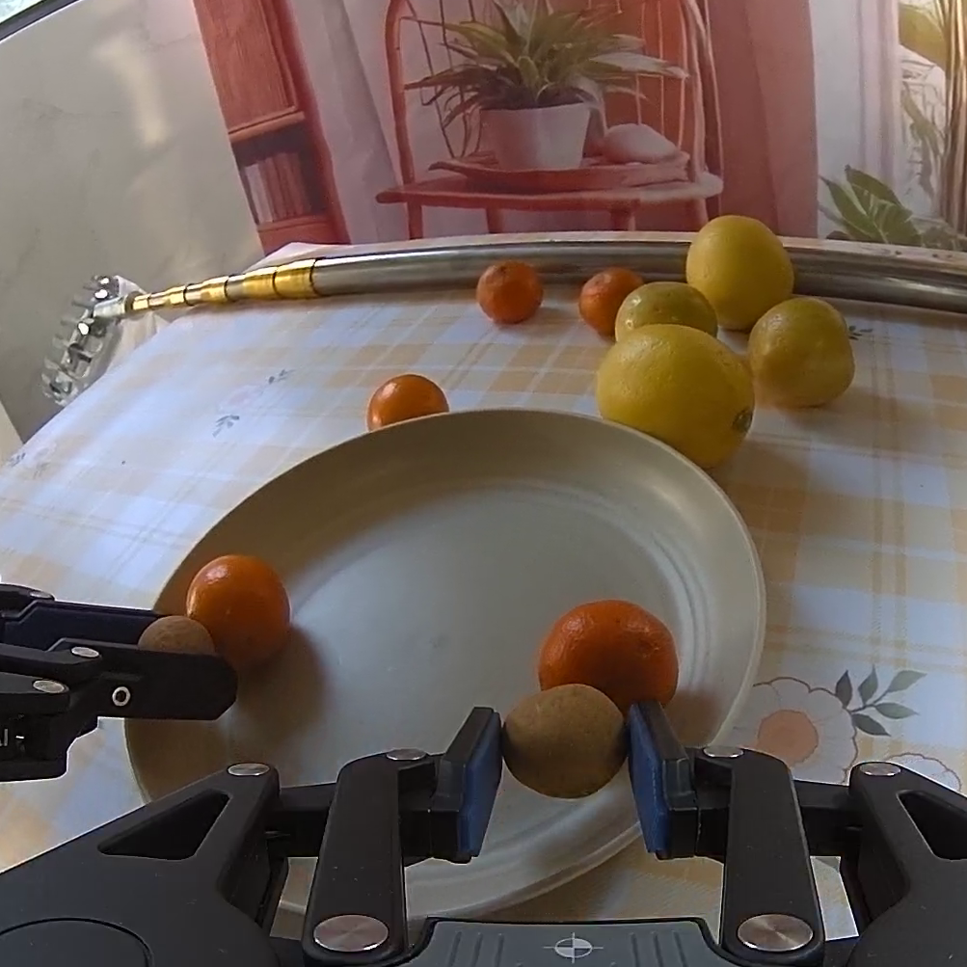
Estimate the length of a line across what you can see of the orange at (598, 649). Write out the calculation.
Real size ≈ 3.4 cm
Opposite edges: (548, 635), (678, 672)
Size in the image = √((678 − 548)² + (672 − 635)²) = 135 px
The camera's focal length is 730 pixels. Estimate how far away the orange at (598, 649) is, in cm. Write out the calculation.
Depth = focal length × real size ÷ size in the image = 730 × 3.4 ÷ 135 = 18.4 cm
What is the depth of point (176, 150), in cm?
101.3
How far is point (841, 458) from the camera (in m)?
0.27
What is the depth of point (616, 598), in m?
0.23
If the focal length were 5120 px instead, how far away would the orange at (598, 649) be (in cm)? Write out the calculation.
Depth = focal length × real size ÷ size in the image = 5120 × 3.4 ÷ 135 = 128.9 cm
